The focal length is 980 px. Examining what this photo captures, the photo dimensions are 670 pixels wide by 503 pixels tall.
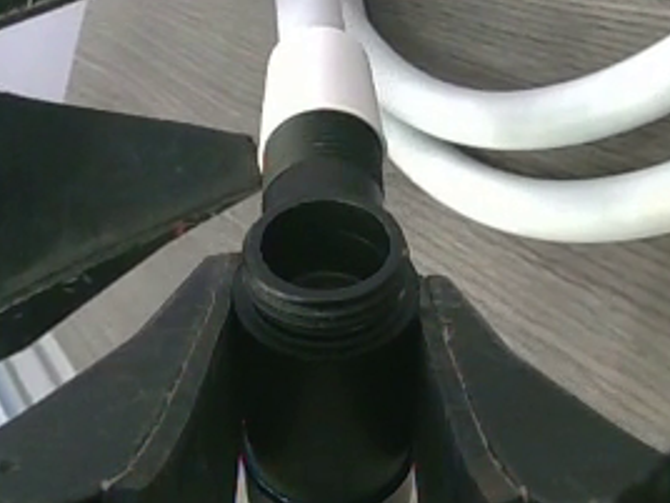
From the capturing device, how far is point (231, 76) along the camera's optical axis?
0.37 m

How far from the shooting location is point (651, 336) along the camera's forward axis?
0.676ft

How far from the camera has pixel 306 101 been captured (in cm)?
16.3

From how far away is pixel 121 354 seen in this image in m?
0.11

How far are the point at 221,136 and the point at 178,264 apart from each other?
0.17 meters

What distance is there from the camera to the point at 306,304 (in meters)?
0.12

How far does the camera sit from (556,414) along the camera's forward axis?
9.0 centimetres

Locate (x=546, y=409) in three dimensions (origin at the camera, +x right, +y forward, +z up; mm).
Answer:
(20, 91, -14)

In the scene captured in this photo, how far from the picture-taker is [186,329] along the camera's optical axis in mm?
116

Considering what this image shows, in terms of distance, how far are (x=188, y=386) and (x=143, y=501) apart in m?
0.03

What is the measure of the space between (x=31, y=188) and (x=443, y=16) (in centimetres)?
12.2

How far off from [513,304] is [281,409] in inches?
4.86

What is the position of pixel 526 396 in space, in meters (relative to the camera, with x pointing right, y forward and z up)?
(0.018, 0.094, -0.014)

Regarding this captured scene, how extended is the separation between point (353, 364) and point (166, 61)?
0.33 m

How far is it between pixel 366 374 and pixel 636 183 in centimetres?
9.5

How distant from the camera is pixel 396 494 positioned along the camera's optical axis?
142 mm

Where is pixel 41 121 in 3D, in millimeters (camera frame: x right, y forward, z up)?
(-70, 232, 31)

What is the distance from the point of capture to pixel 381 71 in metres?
0.26
